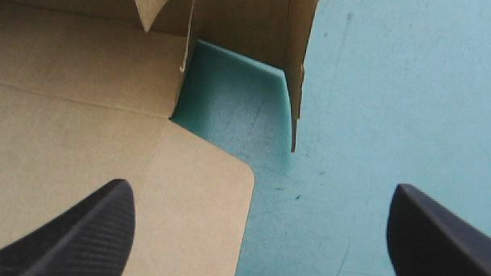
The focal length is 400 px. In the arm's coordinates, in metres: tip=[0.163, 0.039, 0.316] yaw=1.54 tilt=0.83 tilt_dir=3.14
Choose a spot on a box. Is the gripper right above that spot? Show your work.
Box: at (92, 79)
Going straight down, the gripper lands at: (263, 271)
Error right in the picture ≈ -0.178 m
Error up in the picture ≈ 0.178 m
Picture right, in the arm's axes = (cos(yaw), sin(yaw)) = (cos(1.54), sin(1.54)) = (0.031, 1.000)
Picture up, in the arm's axes = (-sin(yaw), cos(yaw)) = (-1.000, 0.031)
Move = error right × picture right + error up × picture up = -0.178 × (0.031, 1.000) + 0.178 × (-1.000, 0.031) = (-0.184, -0.172) m
New position = tip + move = (0.163, 0.039) + (-0.184, -0.172) = (-0.021, -0.133) m
Length of the move = √((-0.184)² + (-0.172)²) = 0.252 m
Lined up (within 0.02 m)? 0.252 ≥ 0.02, so no
